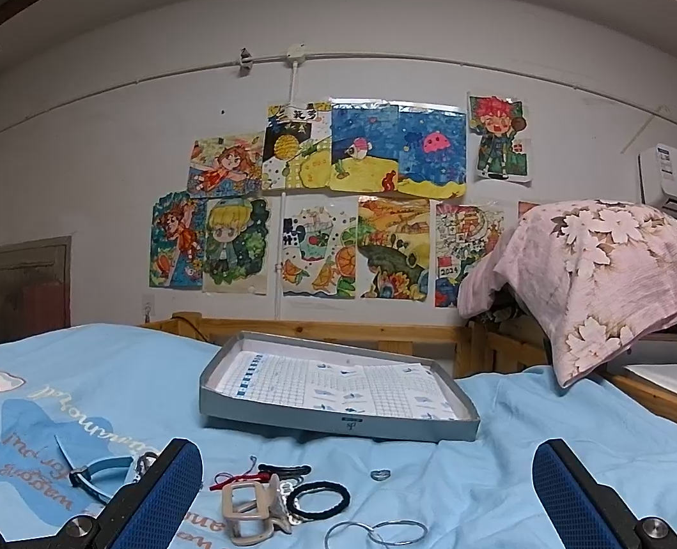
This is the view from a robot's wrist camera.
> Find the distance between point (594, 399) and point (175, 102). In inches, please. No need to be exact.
It comes to 68 in.
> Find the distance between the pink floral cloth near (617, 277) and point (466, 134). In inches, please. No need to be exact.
It comes to 38 in.
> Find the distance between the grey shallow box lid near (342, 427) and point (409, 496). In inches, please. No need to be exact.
It comes to 6 in.
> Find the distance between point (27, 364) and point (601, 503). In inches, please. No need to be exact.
It comes to 24 in.
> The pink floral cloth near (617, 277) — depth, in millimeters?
It's roughly 541 mm from the lens.
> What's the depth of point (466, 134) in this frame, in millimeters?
1353 mm from the camera.
